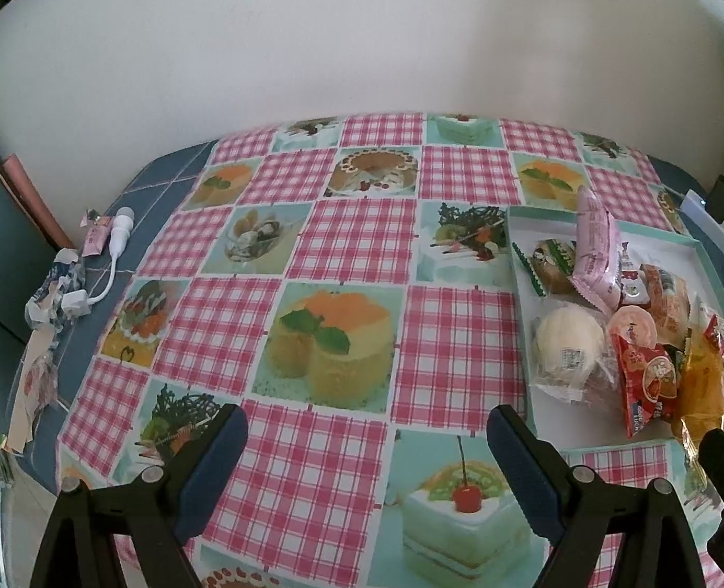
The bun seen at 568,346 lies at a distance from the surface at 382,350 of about 142mm.
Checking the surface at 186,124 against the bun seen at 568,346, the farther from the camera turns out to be the surface at 186,124.
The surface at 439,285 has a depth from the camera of 284mm.
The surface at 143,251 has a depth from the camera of 407mm.
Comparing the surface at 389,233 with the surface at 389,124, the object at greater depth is the surface at 389,124.
